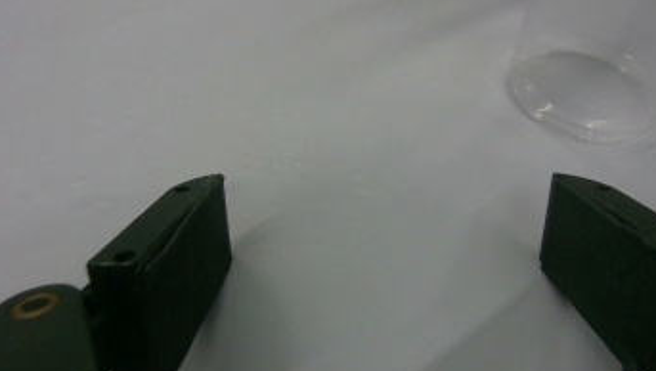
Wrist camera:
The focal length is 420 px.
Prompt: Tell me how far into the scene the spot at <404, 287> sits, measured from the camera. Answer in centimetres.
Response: The spot at <404, 287> sits about 10.3 centimeters away.

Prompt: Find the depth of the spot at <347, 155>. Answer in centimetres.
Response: 12.8 centimeters from the camera.

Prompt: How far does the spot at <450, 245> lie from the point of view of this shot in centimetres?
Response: Depth: 10.9 centimeters.

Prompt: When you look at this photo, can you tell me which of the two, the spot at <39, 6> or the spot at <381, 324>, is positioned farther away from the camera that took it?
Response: It would be the spot at <39, 6>.

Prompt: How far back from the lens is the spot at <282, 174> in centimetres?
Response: Close to 12.4 centimeters.

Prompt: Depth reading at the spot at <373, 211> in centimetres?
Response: Its depth is about 11.6 centimeters.

